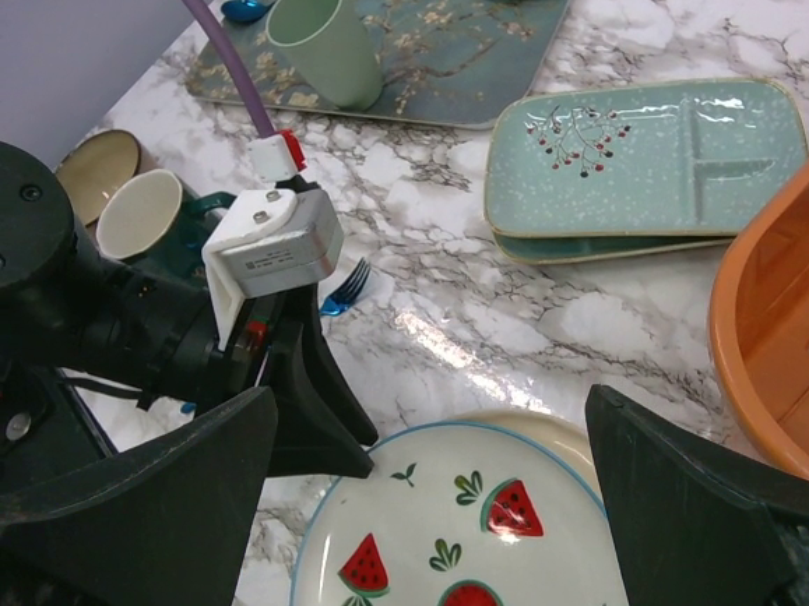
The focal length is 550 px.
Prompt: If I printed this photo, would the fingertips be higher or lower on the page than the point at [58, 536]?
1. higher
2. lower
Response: 1. higher

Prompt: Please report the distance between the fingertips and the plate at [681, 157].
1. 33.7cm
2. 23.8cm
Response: 1. 33.7cm

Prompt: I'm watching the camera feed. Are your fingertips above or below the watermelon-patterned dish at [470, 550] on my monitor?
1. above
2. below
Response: 1. above

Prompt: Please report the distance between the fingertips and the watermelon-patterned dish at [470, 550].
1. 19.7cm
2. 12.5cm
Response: 1. 19.7cm

